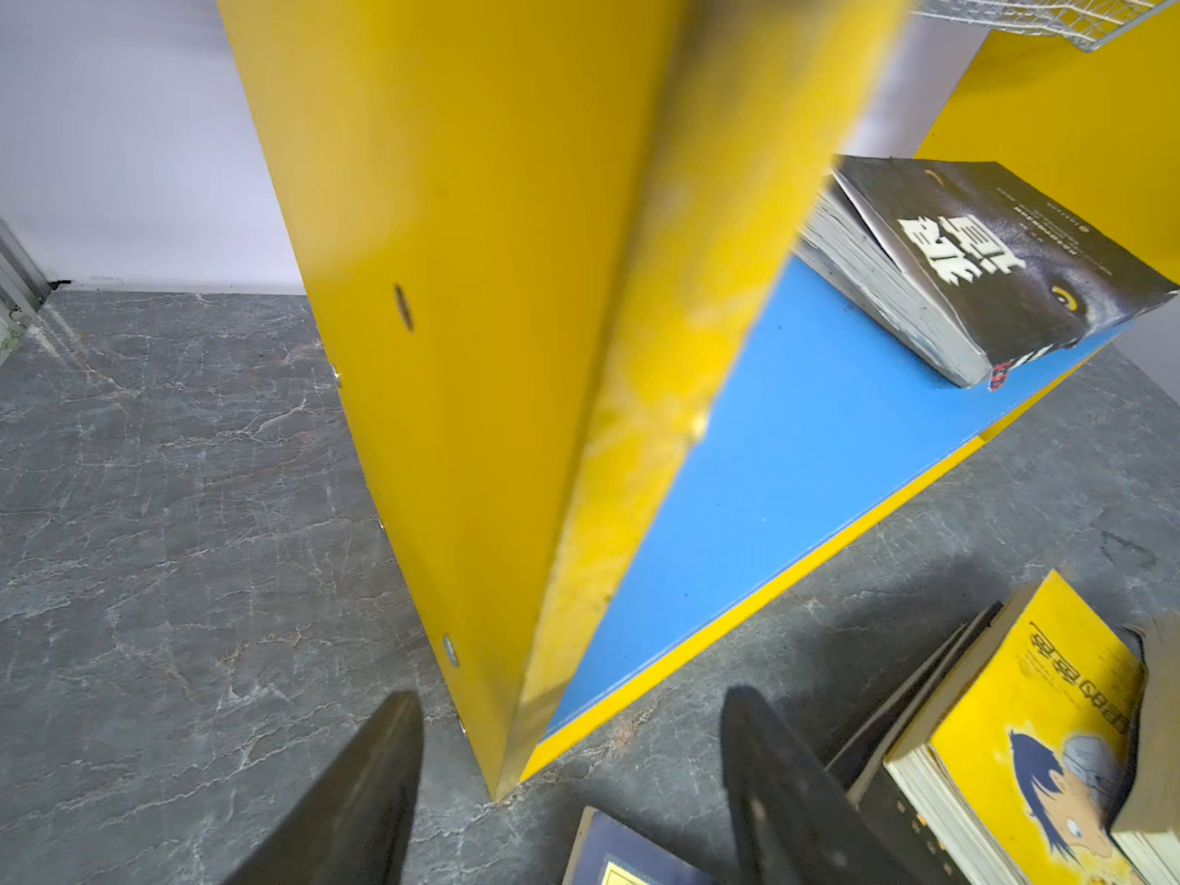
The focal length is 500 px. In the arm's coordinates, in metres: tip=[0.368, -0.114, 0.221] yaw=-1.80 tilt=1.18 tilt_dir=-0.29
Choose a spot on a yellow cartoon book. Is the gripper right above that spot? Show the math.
Yellow cartoon book: at (1004, 763)
Spot straight below the gripper: (501, 829)
Gap right in the image ≈ 0.234 m
Gap up in the image ≈ 0.018 m
Image right, in the arm's axes = (cos(yaw), sin(yaw)) = (cos(-1.80), sin(-1.80)) = (-0.227, -0.974)
Image up, in the arm's axes = (-sin(yaw), cos(yaw)) = (0.974, -0.227)
Move = gap right × image right + gap up × image up = 0.234 × (-0.227, -0.974) + 0.018 × (0.974, -0.227) = (-0.036, -0.232) m
New position = tip + move = (0.368, -0.114) + (-0.036, -0.232) = (0.332, -0.346) m
Distance to move = √((-0.036)² + (-0.232)²) = 0.235 m
Lined up (within 0.02 m)? 0.235 ≥ 0.02, so no
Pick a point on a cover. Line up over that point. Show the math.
Cover: at (1034, 278)
Spot straight below the gripper: (501, 829)
Gap right in the image ≈ 0.254 m
Gap up in the image ≈ 0.201 m
Image right, in the arm's axes = (cos(yaw), sin(yaw)) = (cos(-1.80), sin(-1.80)) = (-0.227, -0.974)
Image up, in the arm's axes = (-sin(yaw), cos(yaw)) = (0.974, -0.227)
Move = gap right × image right + gap up × image up = 0.254 × (-0.227, -0.974) + 0.201 × (0.974, -0.227) = (0.138, -0.293) m
New position = tip + move = (0.368, -0.114) + (0.138, -0.293) = (0.506, -0.407) m
Distance to move = √(0.138² + (-0.293)²) = 0.324 m
Lined up already (within 0.02 m)? 0.324 ≥ 0.02, so no
